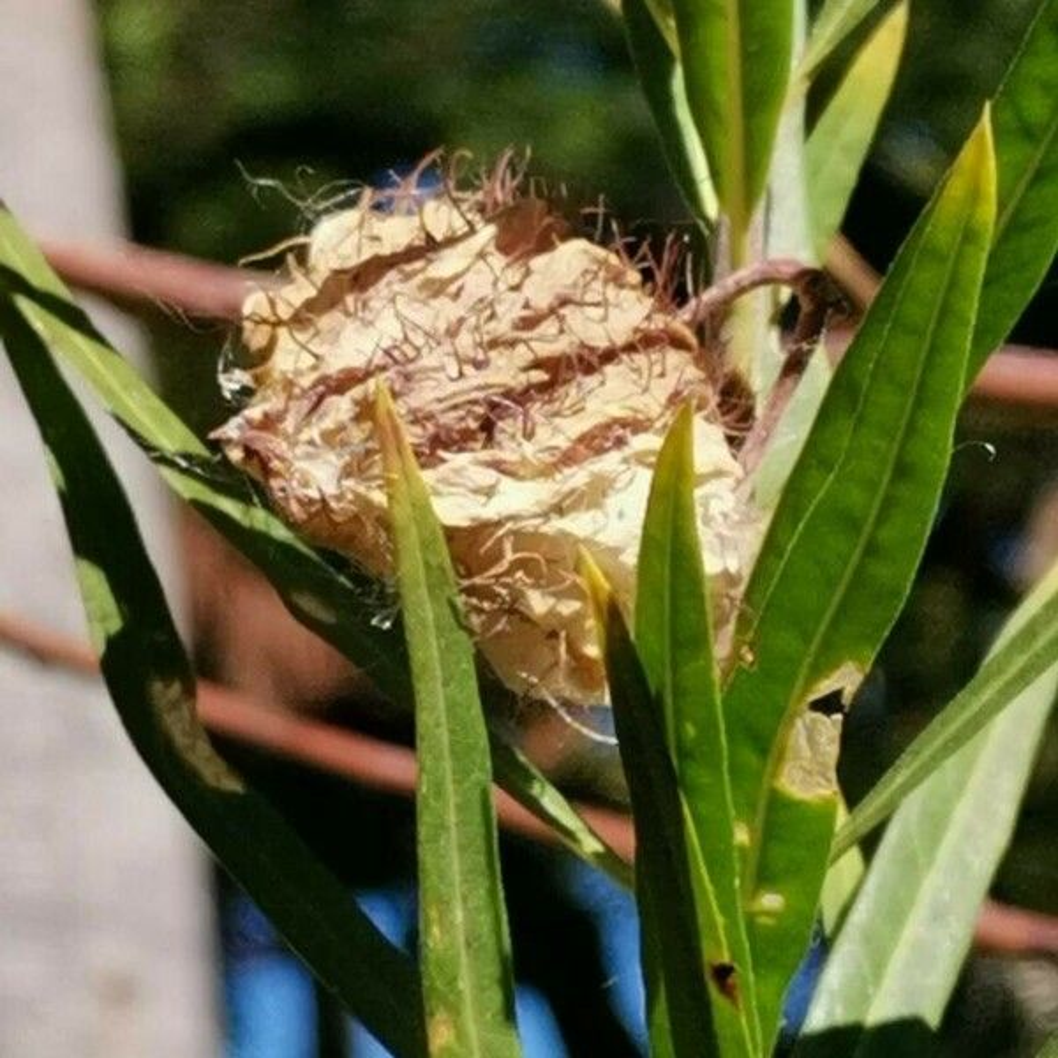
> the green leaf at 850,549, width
Approximately 1.3 centimetres
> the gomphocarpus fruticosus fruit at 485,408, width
Approximately 3.8 centimetres
